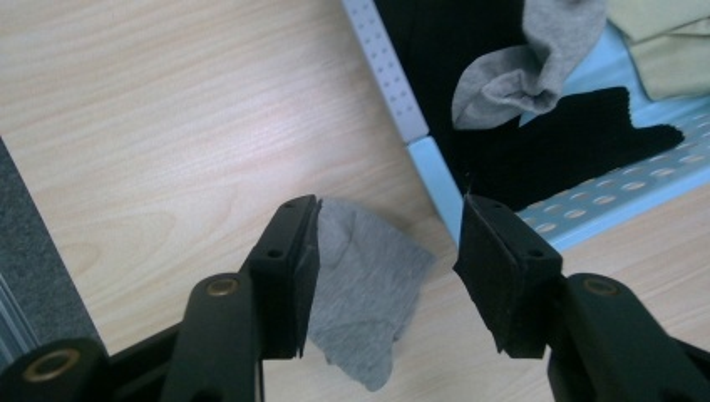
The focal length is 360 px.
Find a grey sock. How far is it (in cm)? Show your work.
Pixel: (375, 265)
Edges: (328, 361), (382, 220)
Apparent size = sqrt((382 - 328)**2 + (361 - 220)**2) = 151 px
Actual size ~ 9.3 cm
Depth = focal length * actual size / apparent size = 360 * 9.3 / 151 = 22.2 cm
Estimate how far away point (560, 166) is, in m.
0.20
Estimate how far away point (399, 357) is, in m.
0.23
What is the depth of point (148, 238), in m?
0.22
